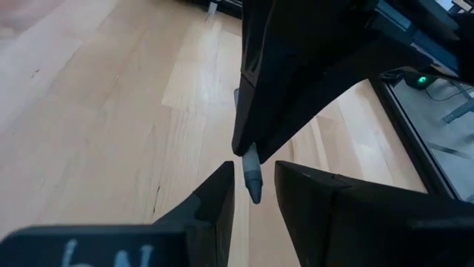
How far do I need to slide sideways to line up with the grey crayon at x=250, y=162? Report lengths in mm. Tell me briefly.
Roughly 5 mm left.
